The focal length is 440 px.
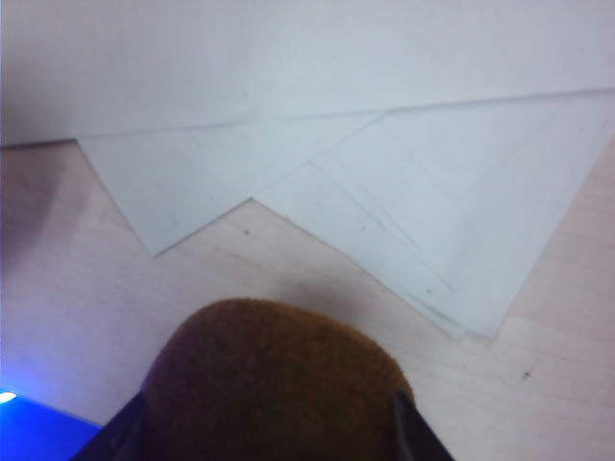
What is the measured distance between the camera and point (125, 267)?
0.494 feet

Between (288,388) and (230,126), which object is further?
(230,126)

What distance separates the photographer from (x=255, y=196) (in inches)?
5.91

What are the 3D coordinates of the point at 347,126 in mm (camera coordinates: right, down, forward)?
(12, -35, 150)

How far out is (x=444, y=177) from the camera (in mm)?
150

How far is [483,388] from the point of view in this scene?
0.497 ft

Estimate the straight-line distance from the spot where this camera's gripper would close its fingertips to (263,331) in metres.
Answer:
0.015

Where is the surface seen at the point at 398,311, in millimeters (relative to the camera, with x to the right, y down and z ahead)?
(29, 29, 151)

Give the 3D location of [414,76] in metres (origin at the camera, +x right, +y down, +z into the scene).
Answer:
(0.035, -0.052, 0.150)

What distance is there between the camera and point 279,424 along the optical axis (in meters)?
0.089

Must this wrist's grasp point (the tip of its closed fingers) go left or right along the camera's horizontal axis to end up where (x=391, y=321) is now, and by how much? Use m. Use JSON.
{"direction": "right", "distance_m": 0.036}

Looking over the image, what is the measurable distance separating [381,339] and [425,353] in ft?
0.052

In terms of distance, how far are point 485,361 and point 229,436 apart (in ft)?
0.326

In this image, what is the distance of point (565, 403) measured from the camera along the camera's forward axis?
0.497ft

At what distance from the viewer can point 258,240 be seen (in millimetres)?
151

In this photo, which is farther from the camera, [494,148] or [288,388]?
[494,148]

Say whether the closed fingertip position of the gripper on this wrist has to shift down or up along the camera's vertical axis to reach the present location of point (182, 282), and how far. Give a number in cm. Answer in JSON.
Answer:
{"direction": "up", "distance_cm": 1.9}

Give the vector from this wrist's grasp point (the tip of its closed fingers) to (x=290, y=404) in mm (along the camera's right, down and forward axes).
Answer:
(4, 0, -4)

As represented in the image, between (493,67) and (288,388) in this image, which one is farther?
(493,67)

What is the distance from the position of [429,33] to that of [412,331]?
102 millimetres

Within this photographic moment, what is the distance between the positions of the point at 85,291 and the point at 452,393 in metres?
0.131

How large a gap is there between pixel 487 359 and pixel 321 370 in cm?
7.9

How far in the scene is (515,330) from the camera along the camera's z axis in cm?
15.1

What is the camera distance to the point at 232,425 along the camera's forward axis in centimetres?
8.9

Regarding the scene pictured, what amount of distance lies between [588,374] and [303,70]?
0.144 m
